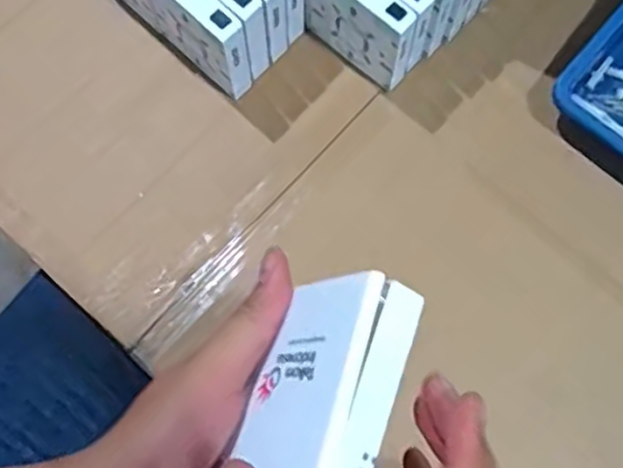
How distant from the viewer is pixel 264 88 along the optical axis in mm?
539

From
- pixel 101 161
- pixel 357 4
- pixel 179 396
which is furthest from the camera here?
pixel 101 161

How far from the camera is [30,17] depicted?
574 millimetres

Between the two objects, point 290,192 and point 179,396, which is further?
point 290,192

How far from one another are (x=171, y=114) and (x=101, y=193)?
0.083 m

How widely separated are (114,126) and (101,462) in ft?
1.080

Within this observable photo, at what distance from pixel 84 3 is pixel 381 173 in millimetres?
291

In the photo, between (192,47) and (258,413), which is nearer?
(258,413)

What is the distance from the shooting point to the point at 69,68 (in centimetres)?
56.0

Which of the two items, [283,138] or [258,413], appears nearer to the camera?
[258,413]

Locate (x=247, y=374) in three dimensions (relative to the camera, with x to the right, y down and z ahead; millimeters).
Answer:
(-27, 59, 293)

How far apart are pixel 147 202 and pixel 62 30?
0.583ft

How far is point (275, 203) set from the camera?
51.7cm

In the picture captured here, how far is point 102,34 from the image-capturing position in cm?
56.8

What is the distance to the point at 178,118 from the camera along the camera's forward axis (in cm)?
54.0

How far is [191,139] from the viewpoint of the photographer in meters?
0.533

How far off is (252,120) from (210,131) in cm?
3.4

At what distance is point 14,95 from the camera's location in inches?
21.73

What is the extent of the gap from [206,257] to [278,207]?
65 millimetres

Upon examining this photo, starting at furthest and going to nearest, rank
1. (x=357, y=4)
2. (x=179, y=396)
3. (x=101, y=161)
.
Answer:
(x=101, y=161), (x=357, y=4), (x=179, y=396)

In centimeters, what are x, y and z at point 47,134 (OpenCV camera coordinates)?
(-20.9, -7.9, 54.3)

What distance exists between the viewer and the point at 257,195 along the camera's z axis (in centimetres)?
51.6

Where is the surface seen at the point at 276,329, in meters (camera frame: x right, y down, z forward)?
(-0.015, 0.041, 0.298)
